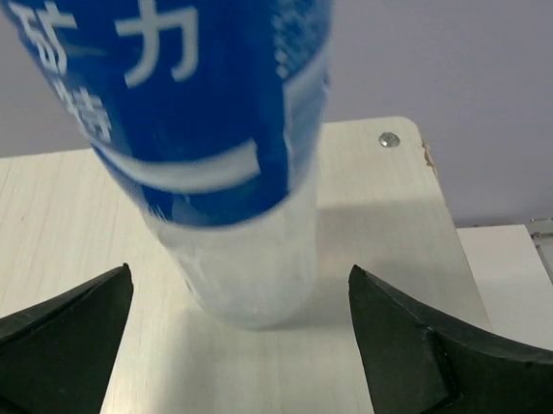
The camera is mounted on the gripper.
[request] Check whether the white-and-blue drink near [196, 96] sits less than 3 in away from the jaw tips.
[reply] No
